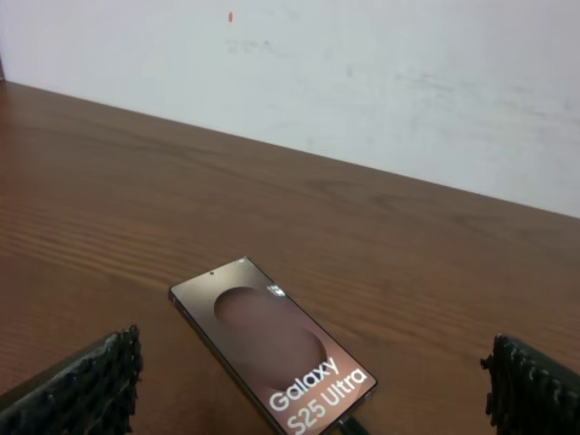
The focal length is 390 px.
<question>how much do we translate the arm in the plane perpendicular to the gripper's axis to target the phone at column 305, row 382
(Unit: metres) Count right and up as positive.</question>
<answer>-0.012, -0.147</answer>
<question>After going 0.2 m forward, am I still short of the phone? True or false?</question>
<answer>False.</answer>
